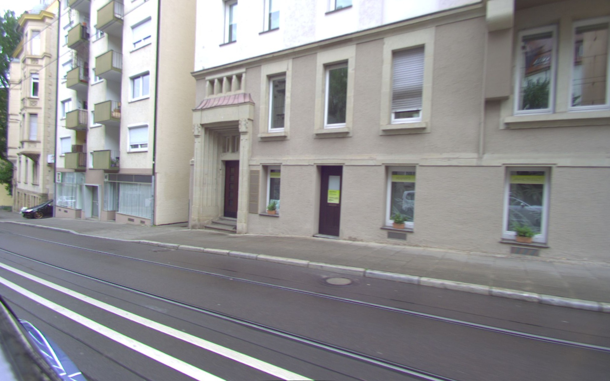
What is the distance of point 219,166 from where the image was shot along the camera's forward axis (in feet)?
44.4

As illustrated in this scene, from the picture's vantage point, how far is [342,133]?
960cm

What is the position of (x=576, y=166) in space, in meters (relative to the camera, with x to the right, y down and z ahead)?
(5.77, -0.47, 6.62)

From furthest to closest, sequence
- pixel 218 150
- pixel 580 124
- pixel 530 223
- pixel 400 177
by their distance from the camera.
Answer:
pixel 218 150 > pixel 400 177 > pixel 530 223 > pixel 580 124

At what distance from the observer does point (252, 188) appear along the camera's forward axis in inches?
453

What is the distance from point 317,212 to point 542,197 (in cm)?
585

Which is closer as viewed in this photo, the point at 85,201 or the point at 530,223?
the point at 530,223

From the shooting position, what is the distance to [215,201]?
1342 centimetres

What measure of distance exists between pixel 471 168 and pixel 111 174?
60.5 feet

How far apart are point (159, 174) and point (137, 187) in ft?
7.27

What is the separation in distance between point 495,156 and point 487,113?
1.02 m

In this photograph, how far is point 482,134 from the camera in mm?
7632

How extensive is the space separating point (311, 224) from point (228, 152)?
556 centimetres

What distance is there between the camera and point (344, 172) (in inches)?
390

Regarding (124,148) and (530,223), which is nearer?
(530,223)

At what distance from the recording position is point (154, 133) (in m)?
15.5

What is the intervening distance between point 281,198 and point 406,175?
415 centimetres

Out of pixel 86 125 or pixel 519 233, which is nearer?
pixel 519 233

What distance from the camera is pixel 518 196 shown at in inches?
301

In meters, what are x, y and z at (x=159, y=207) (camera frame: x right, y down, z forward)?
(-6.90, 0.87, 15.48)

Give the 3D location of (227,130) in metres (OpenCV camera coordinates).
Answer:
(-2.97, -2.34, 13.00)

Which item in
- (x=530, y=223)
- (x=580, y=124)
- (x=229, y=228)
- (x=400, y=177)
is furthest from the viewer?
(x=229, y=228)

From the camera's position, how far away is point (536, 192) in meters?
7.53
